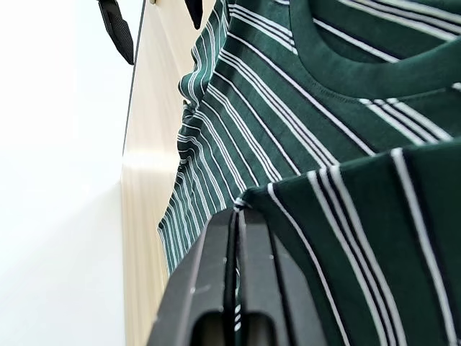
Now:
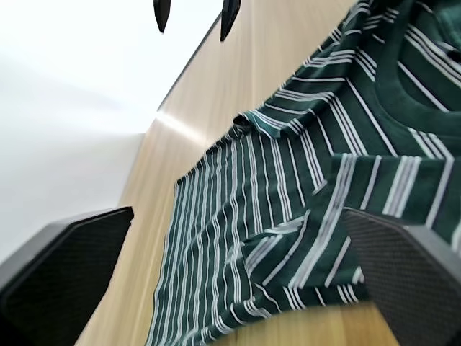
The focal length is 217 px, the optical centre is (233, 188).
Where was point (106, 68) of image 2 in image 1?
[52, 135]
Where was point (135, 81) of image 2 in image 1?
[87, 136]
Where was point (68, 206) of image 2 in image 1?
[70, 287]
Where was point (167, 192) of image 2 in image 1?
[155, 238]
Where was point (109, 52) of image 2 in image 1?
[48, 119]
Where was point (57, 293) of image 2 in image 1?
on the gripper
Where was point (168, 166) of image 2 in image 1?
[148, 209]
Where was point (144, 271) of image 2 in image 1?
hidden
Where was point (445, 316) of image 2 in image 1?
on the gripper
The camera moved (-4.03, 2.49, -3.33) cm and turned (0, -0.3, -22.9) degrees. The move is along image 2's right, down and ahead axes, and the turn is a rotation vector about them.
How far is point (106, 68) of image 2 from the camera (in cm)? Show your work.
In image 1: (52, 135)
Lens distortion: small
Without the rotation = (52, 135) rotated by (0, 0.3, 22.9) degrees = (89, 69)
Parallax in x = 89 - 106 = -17 px
Pixels from centre = 89 - 233 = -144 px
Depth = (focal length * move right - pixels from centre * move ahead) / parallax = (217 * (-4.03) - (-144) * (-3.33)) / (-17) = (-874.51 - 479.52) / (-17) = -1354.03 / (-17) = 79.6 cm
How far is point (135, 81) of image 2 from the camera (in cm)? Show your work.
In image 1: (87, 136)
Lens distortion: small
Without the rotation = (87, 136) rotated by (0, 0.3, 22.9) degrees = (120, 84)
Parallax in x = 120 - 135 = -15 px
Pixels from centre = 120 - 233 = -113 px
Depth = (focal length * move right - pixels from centre * move ahead) / parallax = (217 * (-4.03) - (-113) * (-3.33)) / (-15) = (-874.51 - 376.29) / (-15) = -1250.8 / (-15) = 83.4 cm
